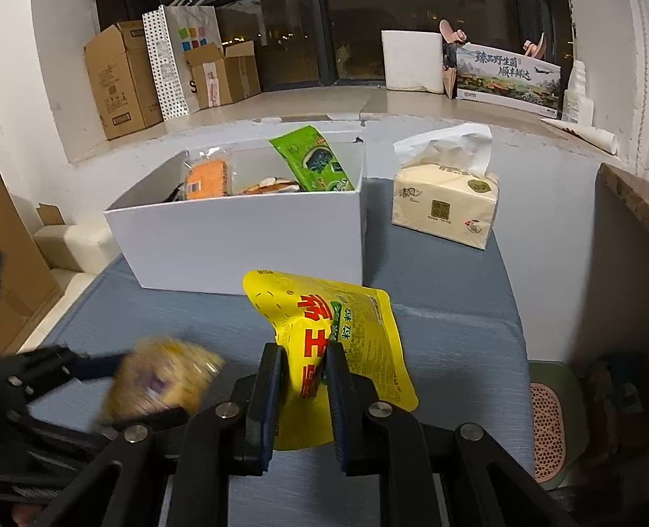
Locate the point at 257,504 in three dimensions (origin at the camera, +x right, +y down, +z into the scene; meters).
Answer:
(-0.043, 0.167, 0.154)

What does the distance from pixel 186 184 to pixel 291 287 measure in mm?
287

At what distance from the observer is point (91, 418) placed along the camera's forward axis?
0.643ft

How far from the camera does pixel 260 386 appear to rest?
0.09 m

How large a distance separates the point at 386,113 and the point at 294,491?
51.9cm

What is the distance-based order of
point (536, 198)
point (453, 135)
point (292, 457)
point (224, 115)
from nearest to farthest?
point (292, 457), point (453, 135), point (536, 198), point (224, 115)

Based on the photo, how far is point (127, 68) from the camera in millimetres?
617

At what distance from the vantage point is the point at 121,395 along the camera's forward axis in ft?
0.48

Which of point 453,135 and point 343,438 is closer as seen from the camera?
point 343,438

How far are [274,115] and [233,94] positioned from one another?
16.33 inches

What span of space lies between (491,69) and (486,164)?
0.48m

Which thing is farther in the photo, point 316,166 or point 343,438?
point 316,166

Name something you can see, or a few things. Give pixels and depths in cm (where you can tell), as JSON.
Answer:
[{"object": "green packet", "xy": [311, 160], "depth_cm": 36.3}, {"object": "orange packet", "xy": [208, 180], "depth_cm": 33.2}, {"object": "yellow snack pouch", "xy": [330, 328]}]

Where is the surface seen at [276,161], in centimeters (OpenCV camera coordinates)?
(-6.9, -15.3, 42.5)

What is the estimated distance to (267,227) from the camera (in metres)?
0.26

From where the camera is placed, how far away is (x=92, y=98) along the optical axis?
691 millimetres

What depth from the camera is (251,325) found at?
11.36 inches

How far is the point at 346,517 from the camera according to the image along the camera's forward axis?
14.6 centimetres
